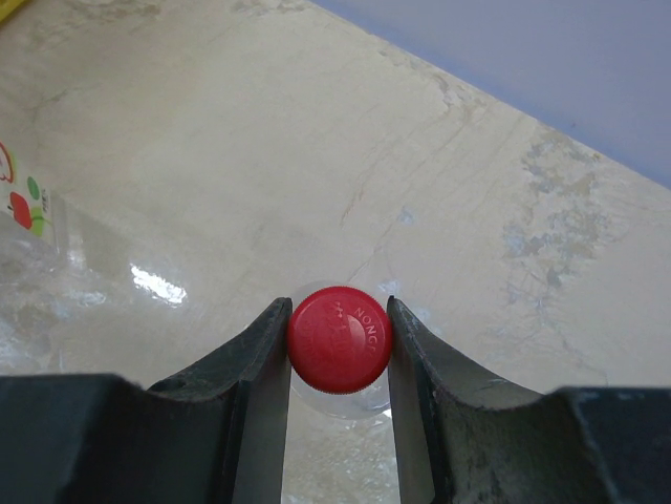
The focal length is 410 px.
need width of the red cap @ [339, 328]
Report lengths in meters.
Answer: 0.031 meters
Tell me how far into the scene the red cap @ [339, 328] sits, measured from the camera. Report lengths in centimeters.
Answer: 12.1 centimeters
